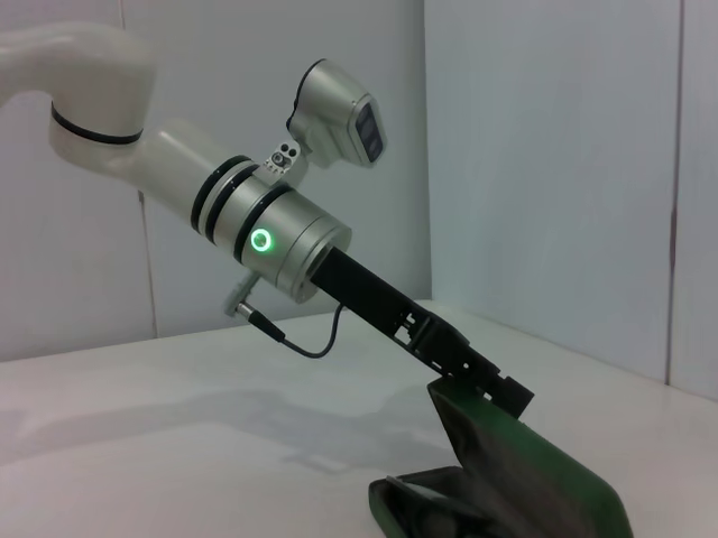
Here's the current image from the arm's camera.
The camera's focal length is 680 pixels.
Operator: How far away does the spot at pixel column 18, row 191 sit from the point where this was shot?
a. 151.9 cm
b. 103.1 cm
c. 70.0 cm
d. 223.8 cm
Robot: c
Operator: What distance separates the spot at pixel column 518, row 246 from the camera?
a. 37.4 cm
b. 160.3 cm
c. 331.9 cm
d. 77.4 cm
Robot: d
Operator: Guess how far the spot at pixel column 272, row 460 is from the lens.
a. 167.8 cm
b. 308.7 cm
c. 49.6 cm
d. 91.2 cm
Robot: c
Operator: Would the spot at pixel column 54, row 480 be more than 70 cm from the camera in this shot?
a. Yes
b. No
Robot: b
Operator: How far off is the spot at pixel column 1, row 122 from whoever took this picture?
a. 100.0 cm
b. 68.0 cm
Robot: b
Operator: How far away from the viewer does the spot at pixel column 137, row 26 sit?
a. 46.9 cm
b. 30.6 cm
c. 110.8 cm
d. 72.1 cm
Robot: d
